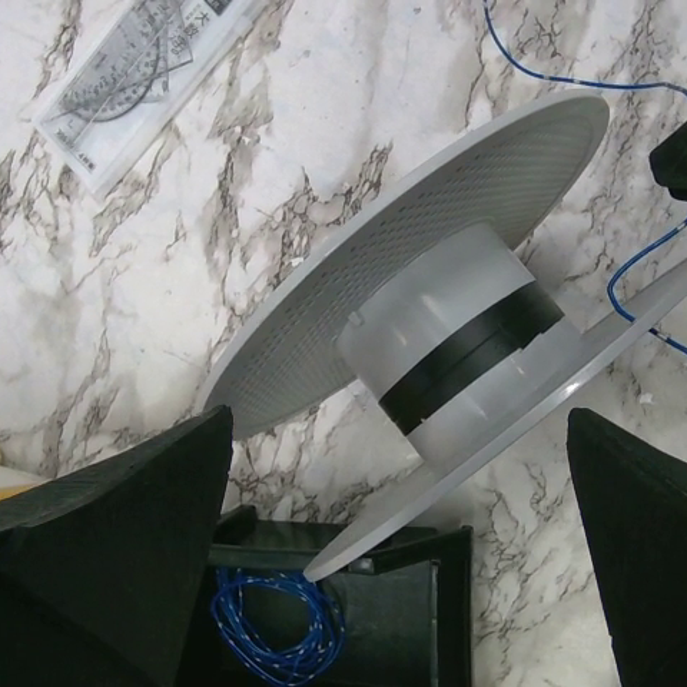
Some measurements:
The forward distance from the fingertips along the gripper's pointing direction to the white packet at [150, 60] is 30.4 cm.
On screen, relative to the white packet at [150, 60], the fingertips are lower.
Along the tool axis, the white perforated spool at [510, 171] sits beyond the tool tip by 7.3 cm.
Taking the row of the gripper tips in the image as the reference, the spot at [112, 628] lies below it.
